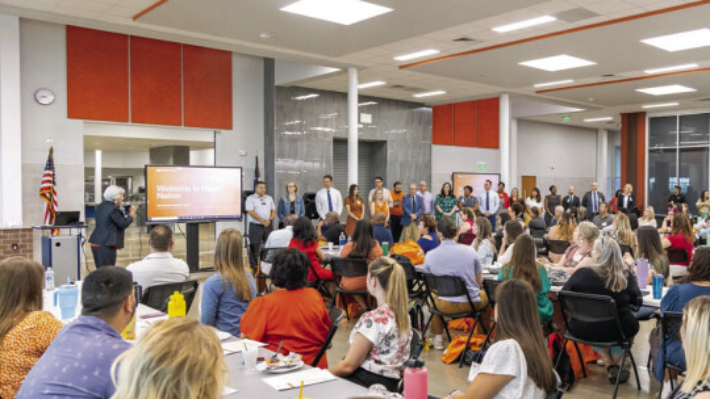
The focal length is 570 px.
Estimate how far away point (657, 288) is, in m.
4.61
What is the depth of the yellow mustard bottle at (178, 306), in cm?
342.8
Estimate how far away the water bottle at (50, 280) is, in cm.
451.4
